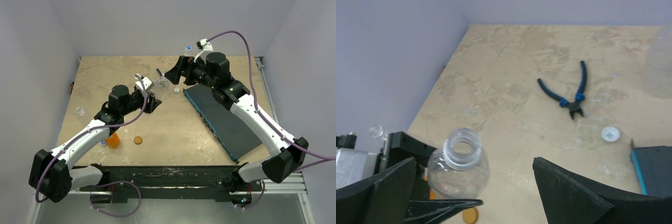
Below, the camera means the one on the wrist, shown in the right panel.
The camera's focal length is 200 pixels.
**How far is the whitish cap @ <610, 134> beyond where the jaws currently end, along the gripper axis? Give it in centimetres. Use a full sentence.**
Projected onto the approach axis, the distance from the fingertips to the whitish cap @ <610, 134> comes to 18.6 centimetres.

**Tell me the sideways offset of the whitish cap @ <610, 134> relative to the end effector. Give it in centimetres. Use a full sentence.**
The lateral move that lines the hand up with the whitish cap @ <610, 134> is 27.3 centimetres to the right.

